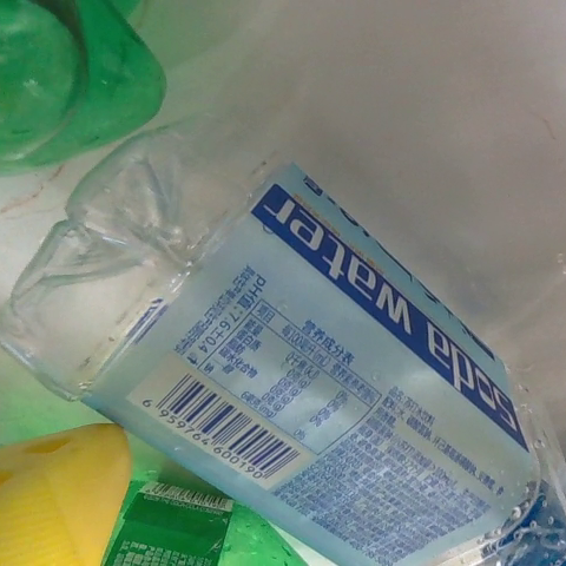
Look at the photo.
For the fingers to point straight at the blue-labelled bottle at (206, 301), how much horizontal and vertical travel is needed? Answer in a sentence. -> Lining the jaws up with the blue-labelled bottle at (206, 301) requires a translation of 0.026 meters left and 0.035 meters up.
i need the depth for the blue-labelled bottle at (206, 301)
Answer in a sentence. -> The photo places the blue-labelled bottle at (206, 301) at a depth of 0.077 meters.
